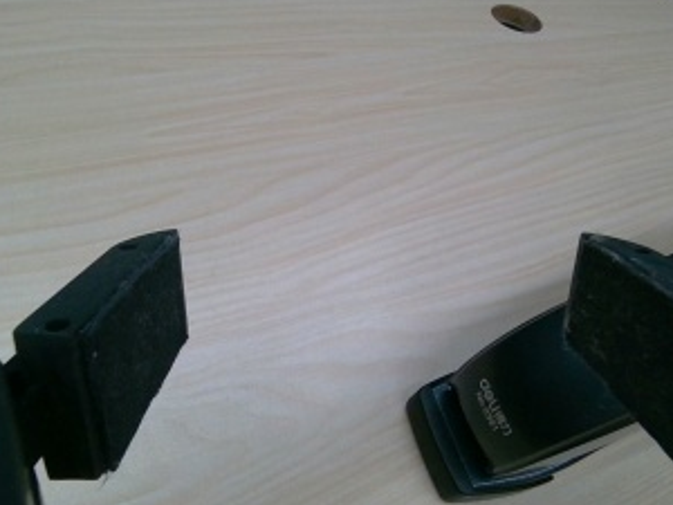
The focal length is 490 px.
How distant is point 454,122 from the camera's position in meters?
0.344

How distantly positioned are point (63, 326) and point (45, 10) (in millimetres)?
370

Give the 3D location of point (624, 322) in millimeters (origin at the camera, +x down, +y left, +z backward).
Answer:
(12, -52, -86)

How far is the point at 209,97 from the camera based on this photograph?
319 millimetres

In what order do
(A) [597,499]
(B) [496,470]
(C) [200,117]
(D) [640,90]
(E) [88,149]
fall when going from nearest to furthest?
(B) [496,470]
(A) [597,499]
(E) [88,149]
(C) [200,117]
(D) [640,90]

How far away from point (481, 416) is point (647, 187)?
25.0cm

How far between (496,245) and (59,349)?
252mm

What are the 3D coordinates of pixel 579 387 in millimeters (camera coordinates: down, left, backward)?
(44, -80, -157)

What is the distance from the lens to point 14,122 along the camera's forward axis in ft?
0.916

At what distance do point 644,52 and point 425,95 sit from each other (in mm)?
261

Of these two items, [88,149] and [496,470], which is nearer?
[496,470]

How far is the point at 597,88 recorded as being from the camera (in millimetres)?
403

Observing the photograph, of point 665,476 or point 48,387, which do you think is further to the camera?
point 665,476

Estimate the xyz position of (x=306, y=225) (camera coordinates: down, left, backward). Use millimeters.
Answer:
(-15, 17, -268)

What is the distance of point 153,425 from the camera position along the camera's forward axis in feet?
0.637

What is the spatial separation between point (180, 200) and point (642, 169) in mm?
318

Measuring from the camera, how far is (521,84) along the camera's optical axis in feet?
1.275

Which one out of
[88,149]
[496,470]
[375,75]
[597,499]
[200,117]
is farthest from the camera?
[375,75]

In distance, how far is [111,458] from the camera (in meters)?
0.075

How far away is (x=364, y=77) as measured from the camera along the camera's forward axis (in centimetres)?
36.0

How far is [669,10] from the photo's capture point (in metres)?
0.529

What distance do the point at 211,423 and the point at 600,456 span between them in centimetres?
17.2

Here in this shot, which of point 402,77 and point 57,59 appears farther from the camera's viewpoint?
point 402,77
